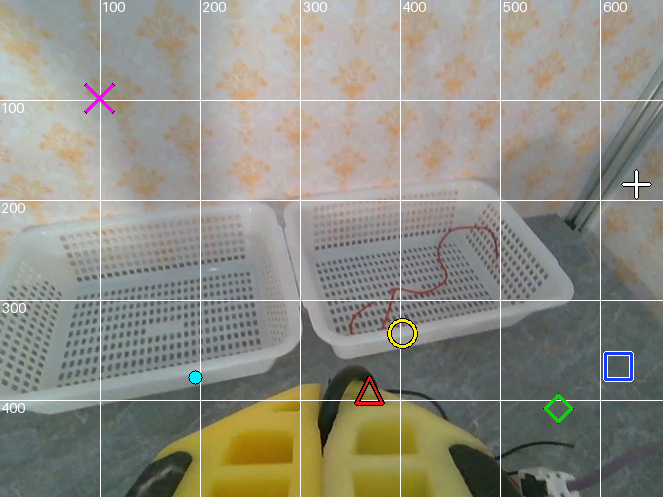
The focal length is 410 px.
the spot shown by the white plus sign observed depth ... 69.9 centimeters
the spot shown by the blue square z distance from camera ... 56.6 centimeters
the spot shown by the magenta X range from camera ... 46.2 centimeters
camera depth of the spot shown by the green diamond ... 51.8 centimeters
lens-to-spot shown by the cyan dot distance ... 46.4 centimeters
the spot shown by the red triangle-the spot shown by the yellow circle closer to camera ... The spot shown by the red triangle
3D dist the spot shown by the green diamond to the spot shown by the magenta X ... 67.5 centimeters
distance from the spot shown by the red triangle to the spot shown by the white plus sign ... 82.3 centimeters
